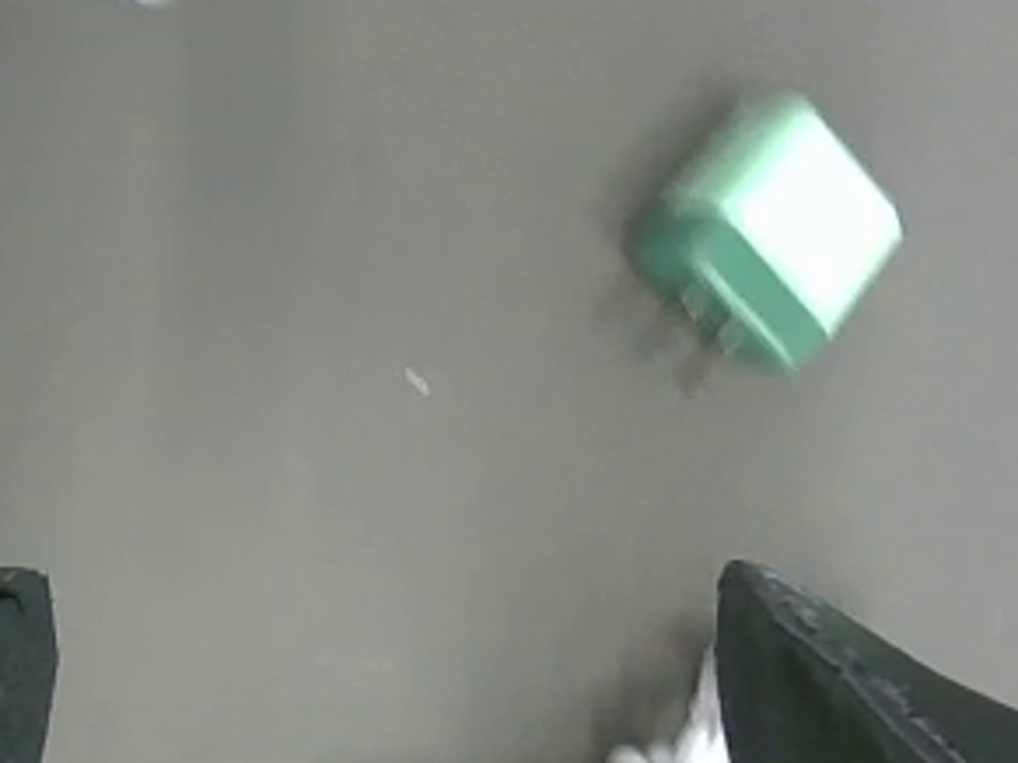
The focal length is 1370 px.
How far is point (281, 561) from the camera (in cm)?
29.2
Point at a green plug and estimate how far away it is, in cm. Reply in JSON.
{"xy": [767, 232], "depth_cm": 28.6}
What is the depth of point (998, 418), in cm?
35.0
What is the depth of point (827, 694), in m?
0.11
